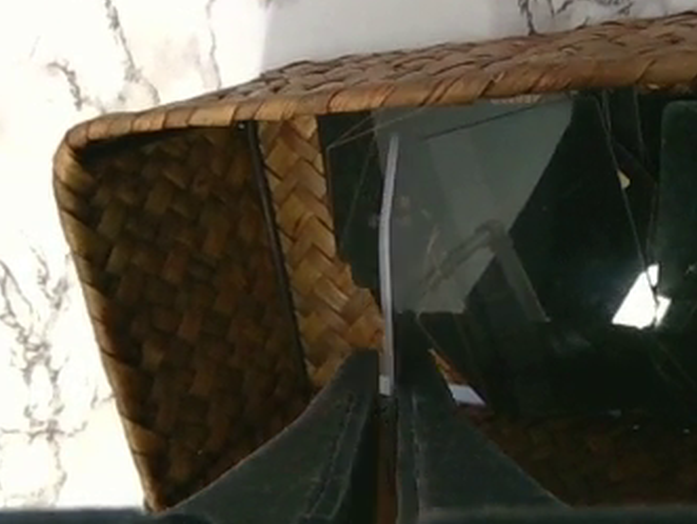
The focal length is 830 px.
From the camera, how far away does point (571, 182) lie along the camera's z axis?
0.209 metres

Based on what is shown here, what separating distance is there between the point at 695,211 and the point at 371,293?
0.105 meters

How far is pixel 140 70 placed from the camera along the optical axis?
0.939 ft

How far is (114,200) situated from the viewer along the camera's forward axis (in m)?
0.217

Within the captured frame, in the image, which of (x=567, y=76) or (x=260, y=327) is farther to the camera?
(x=260, y=327)

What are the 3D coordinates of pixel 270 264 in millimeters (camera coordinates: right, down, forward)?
(-25, 1, 276)

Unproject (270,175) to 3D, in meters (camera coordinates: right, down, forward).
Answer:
(-0.024, -0.028, 0.268)

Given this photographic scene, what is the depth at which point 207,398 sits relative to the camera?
0.249 m

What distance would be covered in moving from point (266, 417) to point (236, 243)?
0.058 metres

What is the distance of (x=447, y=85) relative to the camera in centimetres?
14.4

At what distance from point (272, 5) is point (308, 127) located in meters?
0.038

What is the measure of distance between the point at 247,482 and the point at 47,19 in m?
0.257

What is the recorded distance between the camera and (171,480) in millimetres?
235

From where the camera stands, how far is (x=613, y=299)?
0.708 feet

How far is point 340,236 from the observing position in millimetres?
259

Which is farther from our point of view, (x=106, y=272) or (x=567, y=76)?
(x=106, y=272)

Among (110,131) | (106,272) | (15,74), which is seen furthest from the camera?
(15,74)

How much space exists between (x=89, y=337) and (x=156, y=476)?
0.449 feet

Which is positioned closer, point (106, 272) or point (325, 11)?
point (106, 272)

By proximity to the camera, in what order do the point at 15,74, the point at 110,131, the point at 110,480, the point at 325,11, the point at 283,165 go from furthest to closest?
the point at 110,480
the point at 15,74
the point at 283,165
the point at 325,11
the point at 110,131

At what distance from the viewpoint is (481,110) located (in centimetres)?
21.6

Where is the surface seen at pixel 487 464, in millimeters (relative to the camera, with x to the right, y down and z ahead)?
(15, 22, 90)

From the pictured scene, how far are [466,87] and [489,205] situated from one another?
0.087m
